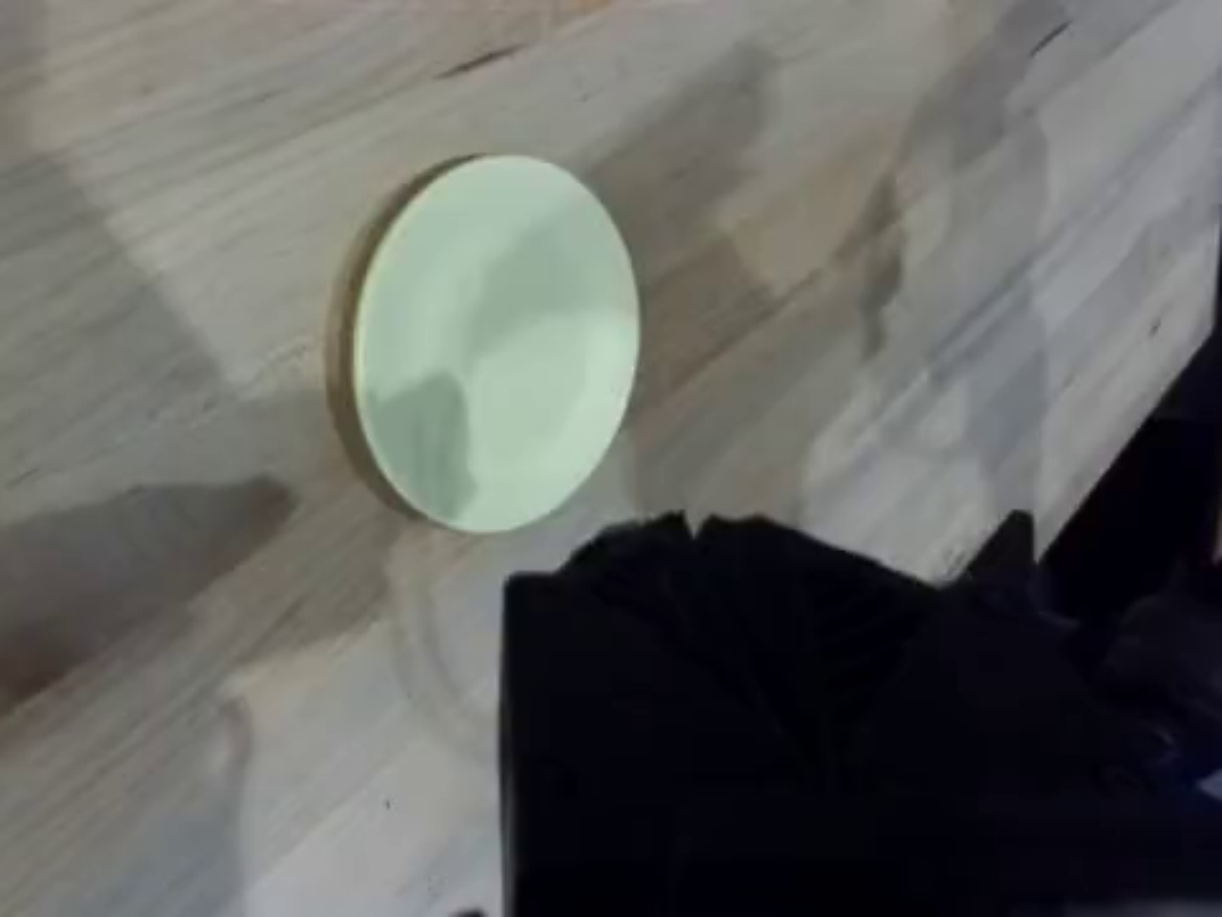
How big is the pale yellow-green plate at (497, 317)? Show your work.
Physical size ≈ 11.4 cm
Edge pixels: (495, 156), (495, 531)
Size in the image = 531 - 156 = 375 px
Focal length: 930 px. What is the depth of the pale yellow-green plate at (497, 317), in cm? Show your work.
Depth = focal length × physical size / size in the image = 930 × 11.4 / 375 = 28.3 cm
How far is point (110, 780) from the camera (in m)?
0.237
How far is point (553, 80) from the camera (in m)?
0.288
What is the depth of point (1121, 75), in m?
0.582
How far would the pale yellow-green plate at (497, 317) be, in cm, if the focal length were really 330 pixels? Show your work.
Depth = focal length × physical size / size in the image = 330 × 11.4 / 375 = 10.0 cm
